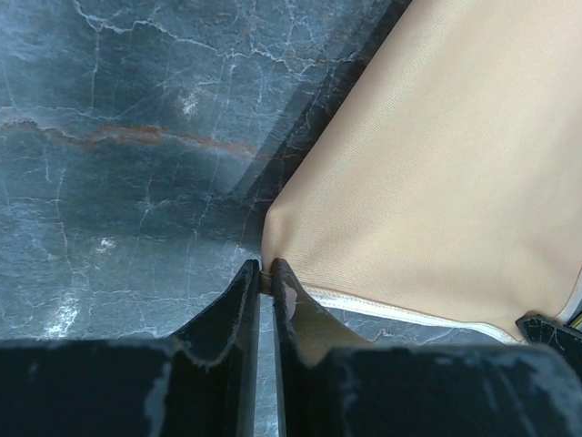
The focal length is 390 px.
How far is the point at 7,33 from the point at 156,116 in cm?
4.1

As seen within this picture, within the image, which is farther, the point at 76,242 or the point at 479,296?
the point at 479,296

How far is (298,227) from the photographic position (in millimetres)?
156

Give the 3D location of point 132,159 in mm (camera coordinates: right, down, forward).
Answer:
(-50, -18, 121)

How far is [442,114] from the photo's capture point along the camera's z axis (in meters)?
0.170

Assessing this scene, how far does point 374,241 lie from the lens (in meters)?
0.185

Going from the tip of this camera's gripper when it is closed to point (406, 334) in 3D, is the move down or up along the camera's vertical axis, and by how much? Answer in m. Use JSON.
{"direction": "down", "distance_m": 0.057}

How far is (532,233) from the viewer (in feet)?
0.837

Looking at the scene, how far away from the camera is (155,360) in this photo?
0.106 feet

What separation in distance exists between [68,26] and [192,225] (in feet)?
0.237

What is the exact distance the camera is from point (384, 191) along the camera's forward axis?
0.574ft

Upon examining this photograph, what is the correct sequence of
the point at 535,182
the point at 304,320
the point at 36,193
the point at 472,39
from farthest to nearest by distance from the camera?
the point at 535,182, the point at 472,39, the point at 36,193, the point at 304,320

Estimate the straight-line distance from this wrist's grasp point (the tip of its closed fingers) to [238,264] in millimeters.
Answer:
19

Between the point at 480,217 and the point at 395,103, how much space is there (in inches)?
4.15

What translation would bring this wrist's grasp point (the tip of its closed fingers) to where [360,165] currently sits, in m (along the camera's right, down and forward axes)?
(0.038, -0.040, 0.010)

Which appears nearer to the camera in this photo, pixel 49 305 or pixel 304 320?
pixel 304 320

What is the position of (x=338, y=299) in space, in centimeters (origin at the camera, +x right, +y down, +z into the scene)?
(2.3, 3.9, 19.1)

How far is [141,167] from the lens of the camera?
12.4 cm

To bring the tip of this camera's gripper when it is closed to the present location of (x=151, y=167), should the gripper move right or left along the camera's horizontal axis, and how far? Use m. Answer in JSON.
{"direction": "left", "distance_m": 0.035}

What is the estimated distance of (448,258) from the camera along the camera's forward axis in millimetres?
225

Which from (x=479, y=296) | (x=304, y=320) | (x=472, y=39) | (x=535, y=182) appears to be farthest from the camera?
(x=479, y=296)

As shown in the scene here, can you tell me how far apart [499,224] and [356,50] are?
151 mm

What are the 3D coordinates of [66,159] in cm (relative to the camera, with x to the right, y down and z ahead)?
(-6.6, -1.7, 11.2)

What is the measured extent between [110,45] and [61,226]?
58 millimetres

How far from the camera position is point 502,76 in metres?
0.177

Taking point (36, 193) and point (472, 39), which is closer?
point (36, 193)

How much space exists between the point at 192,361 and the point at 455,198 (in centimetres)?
19.1
